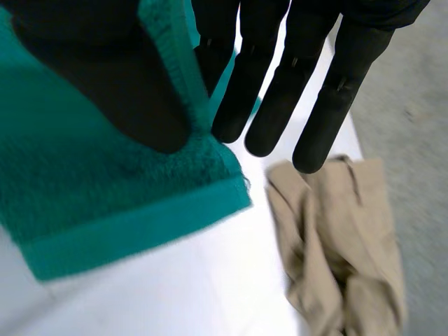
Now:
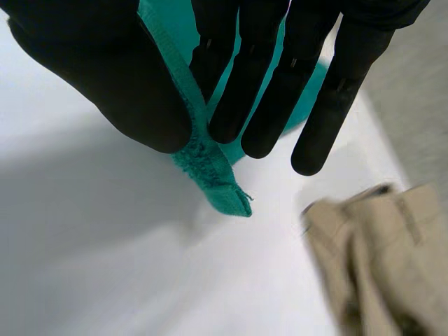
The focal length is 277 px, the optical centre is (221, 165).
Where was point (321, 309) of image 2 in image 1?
[272, 251]
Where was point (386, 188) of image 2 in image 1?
[343, 157]
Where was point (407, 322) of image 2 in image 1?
[339, 264]
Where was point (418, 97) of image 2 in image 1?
[385, 79]
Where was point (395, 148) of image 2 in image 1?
[358, 124]
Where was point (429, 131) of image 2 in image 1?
[389, 112]
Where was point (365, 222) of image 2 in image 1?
[318, 182]
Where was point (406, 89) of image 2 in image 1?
[375, 70]
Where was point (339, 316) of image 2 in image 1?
[286, 258]
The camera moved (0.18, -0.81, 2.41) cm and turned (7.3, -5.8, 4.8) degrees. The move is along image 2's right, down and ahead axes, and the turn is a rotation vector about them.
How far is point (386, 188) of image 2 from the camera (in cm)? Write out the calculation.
In image 1: (343, 157)
Lens distortion: small
Corrected for the turn = (343, 157) rotated by (-7.3, 5.8, -4.8) degrees = (379, 181)
Parallax in x = 379 − 386 = -7 px, too small to triangulate
Depth by eye ≈ 36.6 cm
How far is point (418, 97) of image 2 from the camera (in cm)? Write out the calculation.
In image 1: (385, 79)
Lens distortion: small
Corrected for the turn = (385, 79) rotated by (-7.3, 5.8, -4.8) degrees = (412, 97)
Parallax in x = 412 − 418 = -6 px, too small to triangulate
Depth by eye ≈ 53.1 cm
